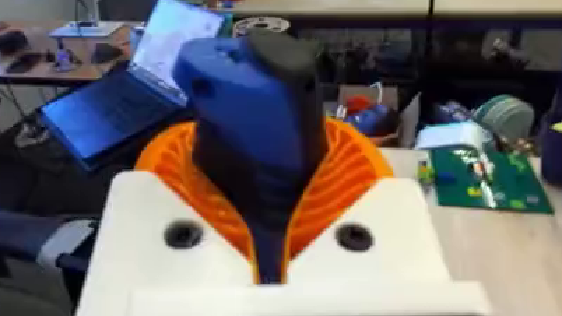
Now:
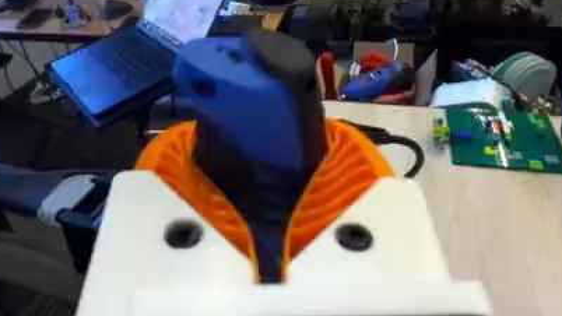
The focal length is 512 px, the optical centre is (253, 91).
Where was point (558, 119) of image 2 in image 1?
[537, 160]
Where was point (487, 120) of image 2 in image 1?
[469, 162]
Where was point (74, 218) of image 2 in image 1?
[74, 263]
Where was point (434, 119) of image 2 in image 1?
[418, 161]
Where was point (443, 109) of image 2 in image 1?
[428, 151]
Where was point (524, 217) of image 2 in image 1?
[509, 256]
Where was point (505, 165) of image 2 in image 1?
[488, 205]
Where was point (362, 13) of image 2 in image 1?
[347, 56]
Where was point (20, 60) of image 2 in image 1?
[7, 104]
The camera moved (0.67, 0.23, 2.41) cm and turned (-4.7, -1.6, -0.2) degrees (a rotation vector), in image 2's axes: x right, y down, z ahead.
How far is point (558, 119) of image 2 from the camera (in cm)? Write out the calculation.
In image 1: (537, 160)
Lens distortion: small
Corrected for the turn = (537, 160) rotated by (4.7, 1.6, 0.2) degrees = (554, 119)
Parallax in x = 554 − 558 = -4 px, too small to triangulate
Estimated depth ≈ 79.1 cm
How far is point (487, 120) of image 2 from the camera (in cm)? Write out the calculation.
In image 1: (469, 162)
Lens distortion: small
Corrected for the turn = (469, 162) rotated by (4.7, 1.6, 0.2) degrees = (484, 121)
Parallax in x = 484 − 487 = -3 px, too small to triangulate
Estimated depth ≈ 80.3 cm
